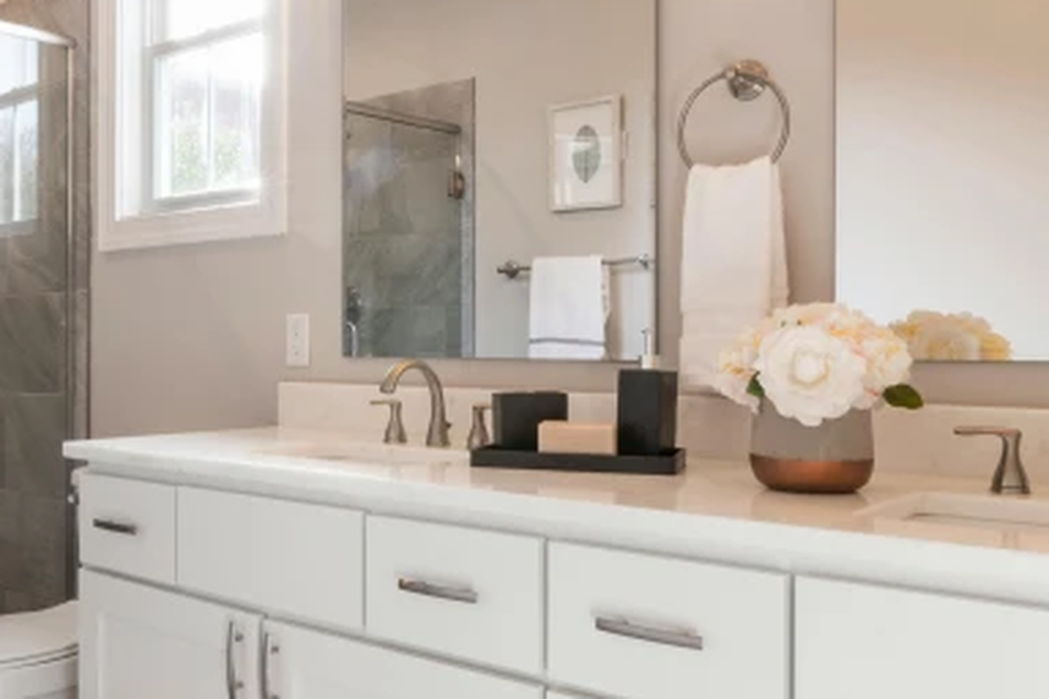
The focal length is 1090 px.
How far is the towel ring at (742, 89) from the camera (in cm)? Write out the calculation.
Endpoints: (677, 114), (791, 114)
Real size ≈ 17.9 cm
Size in the image = 791 − 677 = 114 px
Depth = focal length × real size / size in the image = 1090 × 17.9 / 114 = 171.1 cm
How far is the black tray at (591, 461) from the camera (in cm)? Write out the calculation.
Endpoints: (469, 460), (686, 461)
Real size ≈ 30.2 cm
Size in the image = √((686 − 469)² + (461 − 460)²) = 217 px
Depth = focal length × real size / size in the image = 1090 × 30.2 / 217 = 151.7 cm
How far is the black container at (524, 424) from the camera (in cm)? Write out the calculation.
Endpoints: (491, 418), (568, 418)
Real size ≈ 11.9 cm
Size in the image = 568 − 491 = 77 px
Depth = focal length × real size / size in the image = 1090 × 11.9 / 77 = 168.5 cm
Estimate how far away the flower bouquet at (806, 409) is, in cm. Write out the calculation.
Endpoints: (716, 390), (919, 391)
Real size ≈ 24.8 cm
Size in the image = √((919 − 716)² + (391 − 390)²) = 203 px
Depth = focal length × real size / size in the image = 1090 × 24.8 / 203 = 133.2 cm
